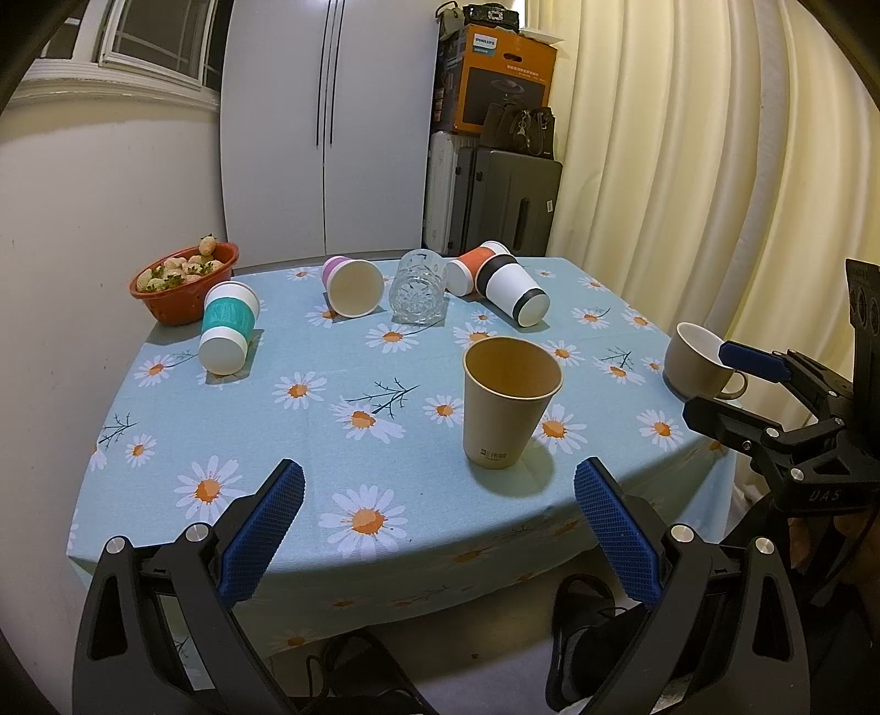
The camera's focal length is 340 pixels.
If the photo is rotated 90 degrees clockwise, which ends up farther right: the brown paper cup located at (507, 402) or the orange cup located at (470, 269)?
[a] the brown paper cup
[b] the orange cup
b

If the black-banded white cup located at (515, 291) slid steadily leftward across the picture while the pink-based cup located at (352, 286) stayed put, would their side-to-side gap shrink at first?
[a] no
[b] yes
b

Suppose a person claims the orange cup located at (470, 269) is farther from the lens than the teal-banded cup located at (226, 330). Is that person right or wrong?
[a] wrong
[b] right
b

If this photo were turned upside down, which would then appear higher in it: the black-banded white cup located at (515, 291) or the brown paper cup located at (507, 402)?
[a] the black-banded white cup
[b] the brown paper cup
b

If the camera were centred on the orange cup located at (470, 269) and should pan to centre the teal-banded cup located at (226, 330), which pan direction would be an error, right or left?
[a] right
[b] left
a

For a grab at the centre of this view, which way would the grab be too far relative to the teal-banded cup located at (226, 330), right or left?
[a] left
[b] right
b

